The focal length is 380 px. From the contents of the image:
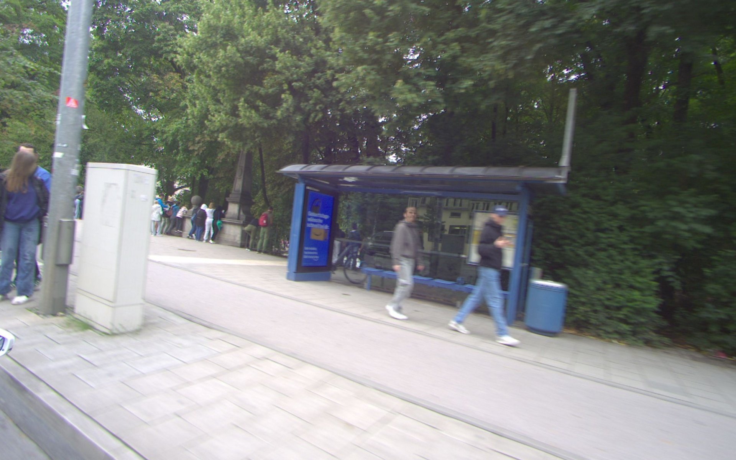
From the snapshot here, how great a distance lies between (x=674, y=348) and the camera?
21.2 feet

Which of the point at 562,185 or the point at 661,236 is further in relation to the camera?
the point at 661,236

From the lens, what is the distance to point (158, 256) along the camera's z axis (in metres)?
9.20

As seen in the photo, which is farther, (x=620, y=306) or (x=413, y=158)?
(x=413, y=158)

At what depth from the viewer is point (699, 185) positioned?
679cm

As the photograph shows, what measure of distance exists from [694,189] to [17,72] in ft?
47.5

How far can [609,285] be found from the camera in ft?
21.8

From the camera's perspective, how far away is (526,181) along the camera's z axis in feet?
19.4

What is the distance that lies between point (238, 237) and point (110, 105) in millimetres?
20362

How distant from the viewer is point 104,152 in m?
25.8

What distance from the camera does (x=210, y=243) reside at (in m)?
14.9

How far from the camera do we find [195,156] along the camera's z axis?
17432 millimetres

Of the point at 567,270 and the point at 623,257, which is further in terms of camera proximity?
the point at 567,270

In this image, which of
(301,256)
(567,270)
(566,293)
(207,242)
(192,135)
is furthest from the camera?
(192,135)

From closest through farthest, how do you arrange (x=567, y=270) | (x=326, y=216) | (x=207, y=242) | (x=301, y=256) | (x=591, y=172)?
(x=591, y=172), (x=567, y=270), (x=301, y=256), (x=326, y=216), (x=207, y=242)

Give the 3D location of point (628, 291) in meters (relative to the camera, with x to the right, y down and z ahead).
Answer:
(4.39, 0.84, 6.42)

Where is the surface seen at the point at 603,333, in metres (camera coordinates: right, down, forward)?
(4.01, 1.54, 6.50)

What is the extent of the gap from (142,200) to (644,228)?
7981 millimetres

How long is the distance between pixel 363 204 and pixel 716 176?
665 cm

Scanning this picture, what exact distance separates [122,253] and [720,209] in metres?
8.93

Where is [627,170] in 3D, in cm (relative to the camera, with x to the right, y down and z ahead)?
(469, -123, 688)

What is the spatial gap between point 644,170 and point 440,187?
3.61 meters

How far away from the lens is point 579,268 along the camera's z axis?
23.1 feet
